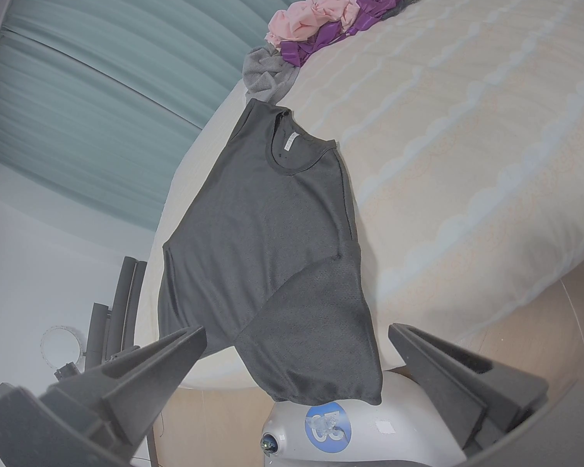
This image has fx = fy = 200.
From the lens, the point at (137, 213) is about 210 centimetres away.
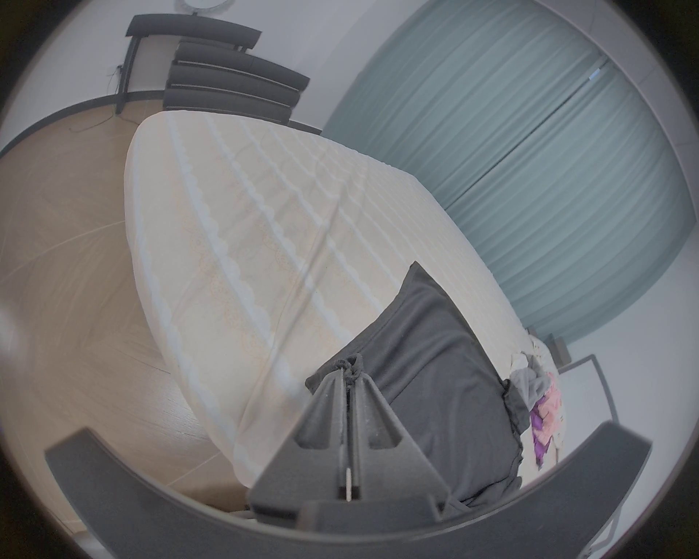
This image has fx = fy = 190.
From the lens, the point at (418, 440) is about 17 centimetres away.
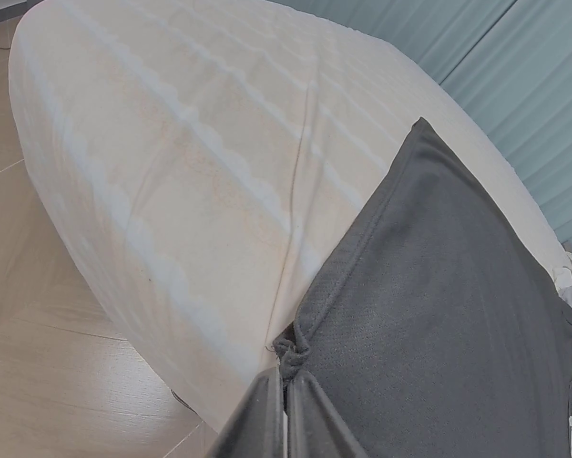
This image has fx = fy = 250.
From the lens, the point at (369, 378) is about 12 centimetres away.
